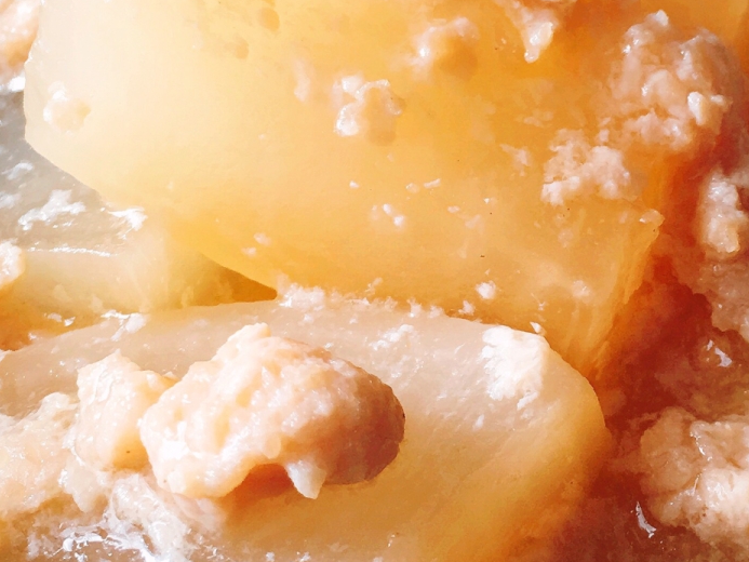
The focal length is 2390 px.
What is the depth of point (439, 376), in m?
0.200
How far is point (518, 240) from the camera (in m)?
0.206
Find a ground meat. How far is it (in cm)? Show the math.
Pixel: (270, 418)
Endpoints: (138, 425), (400, 412)
Size in pixels = sqrt((400 - 138)^2 + (425 - 412)^2) = 262 px
Actual size ≈ 2.1 cm
Distance = focal length * actual size / size in pixels = 2390 * 2.1 / 262 = 19.2 cm
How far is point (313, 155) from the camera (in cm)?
20.6
